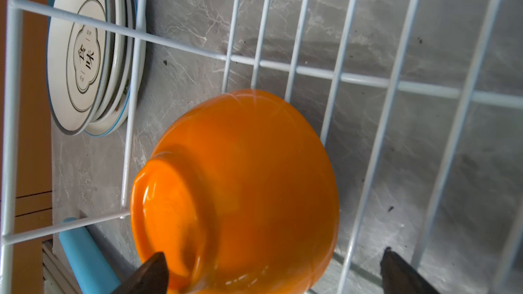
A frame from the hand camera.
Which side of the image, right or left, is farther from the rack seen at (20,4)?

Right

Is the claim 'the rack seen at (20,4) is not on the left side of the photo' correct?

No

